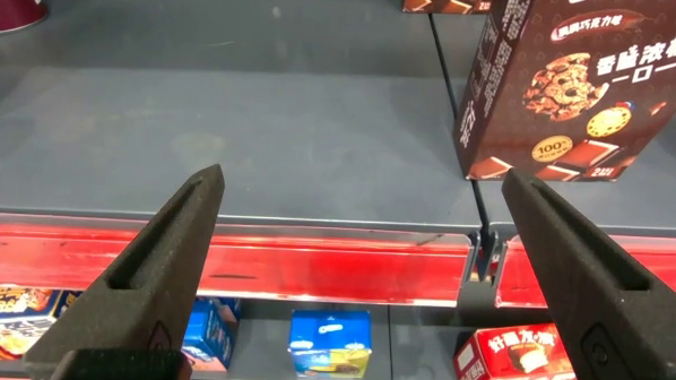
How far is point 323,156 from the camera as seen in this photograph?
0.766 ft

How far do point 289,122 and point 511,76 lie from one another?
0.142 m

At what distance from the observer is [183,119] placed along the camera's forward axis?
25.6 cm

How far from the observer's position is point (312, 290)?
210 mm

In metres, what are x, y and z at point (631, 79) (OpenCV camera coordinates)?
(0.130, -0.049, 0.162)

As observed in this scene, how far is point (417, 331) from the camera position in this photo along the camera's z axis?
56.8 cm

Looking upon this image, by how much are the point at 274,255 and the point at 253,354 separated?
0.422 m

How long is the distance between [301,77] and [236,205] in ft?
0.414

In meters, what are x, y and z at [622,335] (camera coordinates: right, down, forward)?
(0.056, 0.029, 0.072)

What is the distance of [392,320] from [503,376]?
186 millimetres

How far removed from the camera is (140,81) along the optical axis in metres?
0.284

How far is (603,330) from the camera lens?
0.078m

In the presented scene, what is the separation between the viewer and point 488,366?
433mm

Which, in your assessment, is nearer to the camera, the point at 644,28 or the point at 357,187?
the point at 644,28

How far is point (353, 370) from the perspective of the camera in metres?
0.500

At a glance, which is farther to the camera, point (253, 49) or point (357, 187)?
point (253, 49)

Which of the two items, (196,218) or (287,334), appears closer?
(196,218)
